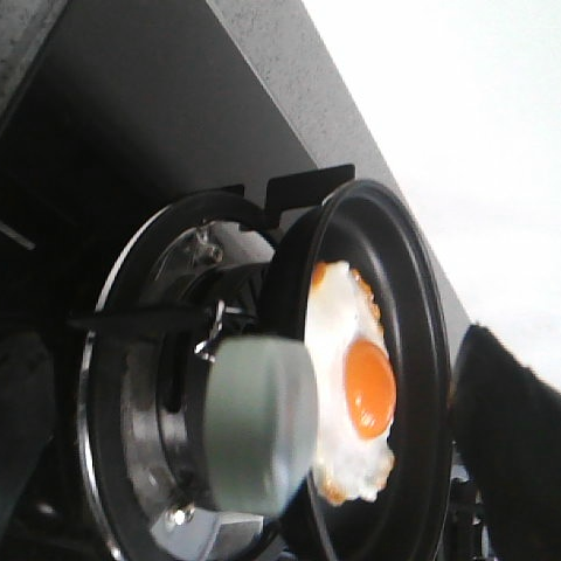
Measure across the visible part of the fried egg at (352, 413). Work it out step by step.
Physical span: about 9.5 cm
Edges: (345, 262), (357, 496)
Span in pixels = sqrt((357 - 345)^2 + (496 - 262)^2) = 234 px
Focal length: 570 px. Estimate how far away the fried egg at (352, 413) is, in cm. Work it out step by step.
Distance = focal length * physical span / span in pixels = 570 * 9.5 / 234 = 23.1 cm
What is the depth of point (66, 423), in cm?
20.2
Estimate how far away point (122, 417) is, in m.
0.214
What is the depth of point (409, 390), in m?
0.307
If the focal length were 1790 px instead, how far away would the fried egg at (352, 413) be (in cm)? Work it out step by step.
Distance = focal length * physical span / span in pixels = 1790 * 9.5 / 234 = 72.7 cm
